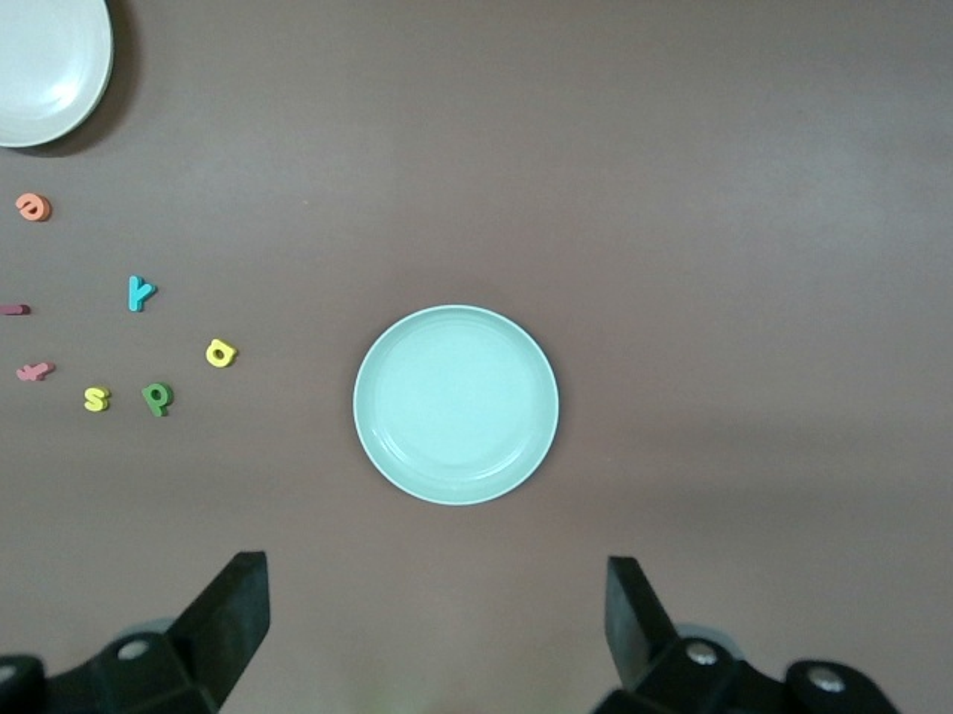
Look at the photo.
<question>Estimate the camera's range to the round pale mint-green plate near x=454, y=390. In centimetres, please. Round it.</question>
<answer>57 centimetres</answer>
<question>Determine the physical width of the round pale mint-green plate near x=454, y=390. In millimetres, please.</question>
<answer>199 millimetres</answer>
